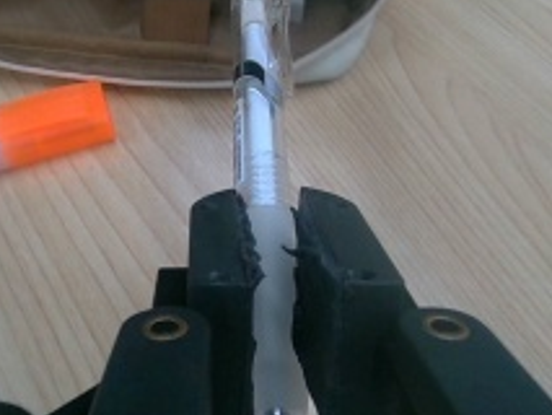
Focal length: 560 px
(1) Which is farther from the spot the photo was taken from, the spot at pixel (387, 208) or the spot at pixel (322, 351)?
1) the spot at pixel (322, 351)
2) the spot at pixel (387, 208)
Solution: 2
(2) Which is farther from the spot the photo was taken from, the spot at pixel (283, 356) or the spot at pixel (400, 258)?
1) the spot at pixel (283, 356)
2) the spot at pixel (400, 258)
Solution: 2
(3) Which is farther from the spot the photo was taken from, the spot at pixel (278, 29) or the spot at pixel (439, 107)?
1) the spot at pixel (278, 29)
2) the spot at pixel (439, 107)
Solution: 2
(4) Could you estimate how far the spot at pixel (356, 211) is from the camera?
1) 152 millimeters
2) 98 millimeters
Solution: 2
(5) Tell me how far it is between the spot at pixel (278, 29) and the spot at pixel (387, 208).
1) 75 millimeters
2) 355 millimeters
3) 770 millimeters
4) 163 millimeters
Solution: 1
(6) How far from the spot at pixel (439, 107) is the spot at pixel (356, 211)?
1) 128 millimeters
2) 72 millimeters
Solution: 1
